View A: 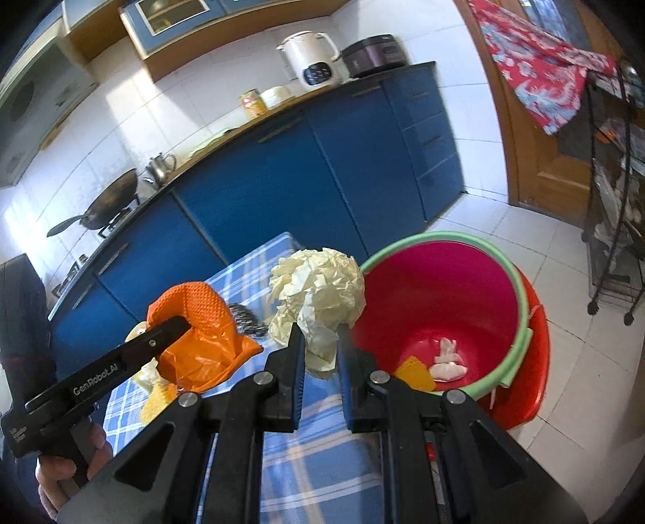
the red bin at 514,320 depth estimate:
23 centimetres
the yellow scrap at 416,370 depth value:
42 centimetres
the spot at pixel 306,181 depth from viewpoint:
79 centimetres
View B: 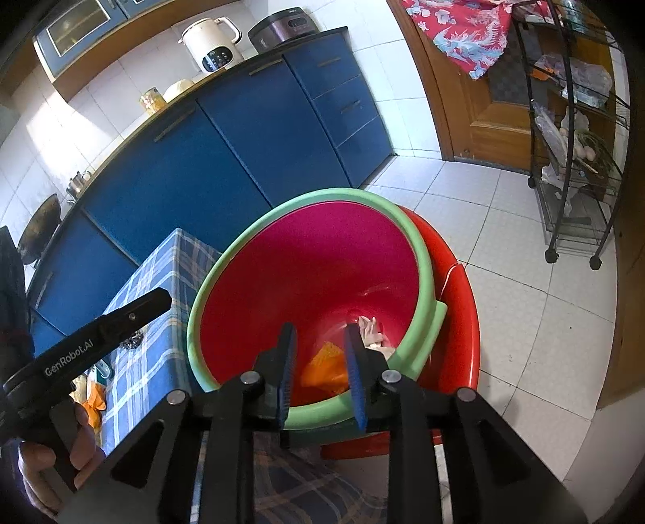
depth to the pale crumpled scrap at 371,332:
39 centimetres
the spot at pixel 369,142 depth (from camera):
109 centimetres
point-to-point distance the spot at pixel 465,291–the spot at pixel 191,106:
81 centimetres
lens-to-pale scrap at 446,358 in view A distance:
41 centimetres
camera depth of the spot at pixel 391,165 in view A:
92 centimetres
